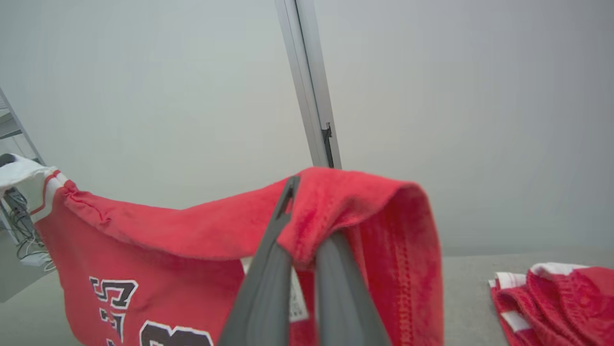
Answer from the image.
Input: Depth reading at the spot at (450, 211)? (in inches) Reply in plain English.
Output: From the look of it, the spot at (450, 211) is 21.0 inches from the camera.
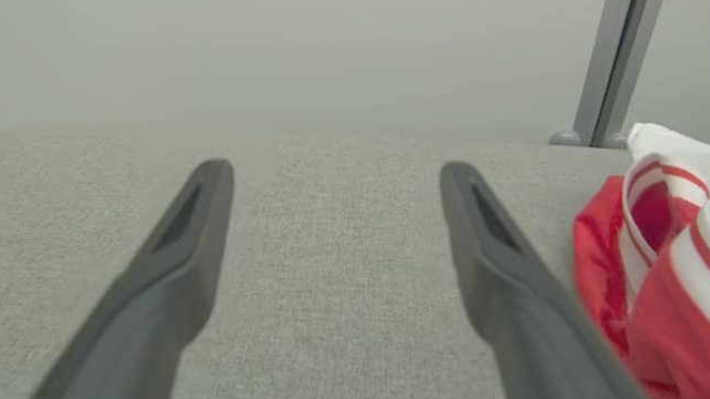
Input: Depth reading at the spot at (64, 69)? (in inches) Reply in plain English.
Output: From the look of it, the spot at (64, 69) is 28.0 inches from the camera.
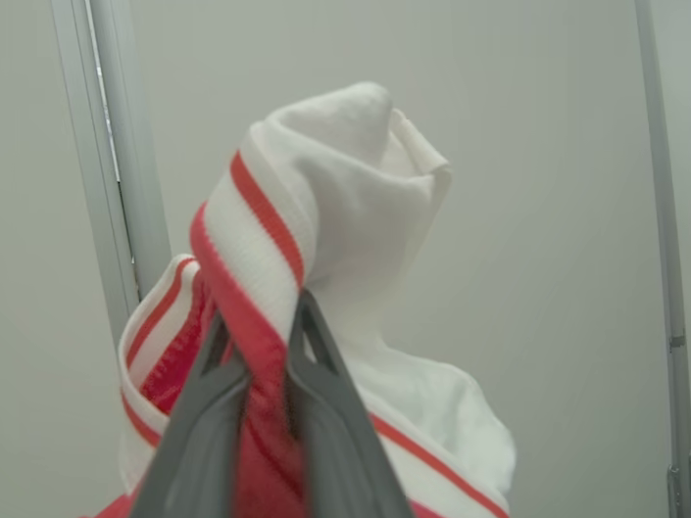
Input: Depth reading at the spot at (61, 260)? (in inches) Reply in plain English.
Output: From the look of it, the spot at (61, 260) is 15.9 inches from the camera.
